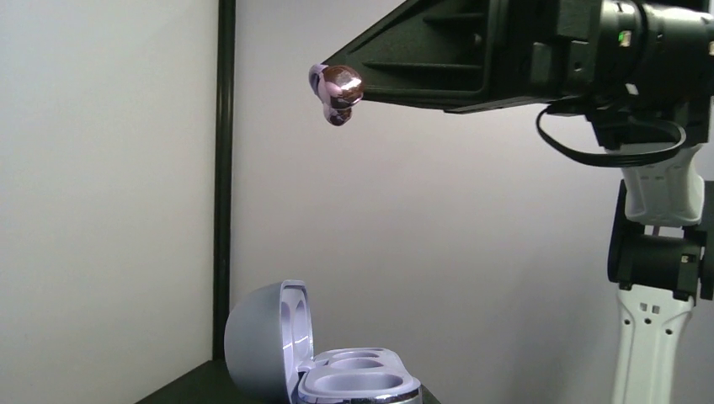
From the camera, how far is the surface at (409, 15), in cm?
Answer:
16.2 centimeters
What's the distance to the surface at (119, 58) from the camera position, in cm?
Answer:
64.9 centimeters
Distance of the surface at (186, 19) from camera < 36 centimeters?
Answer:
Nope
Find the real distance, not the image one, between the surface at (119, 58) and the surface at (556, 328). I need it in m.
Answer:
0.927 meters
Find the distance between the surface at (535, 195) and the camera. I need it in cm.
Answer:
66.4 centimeters
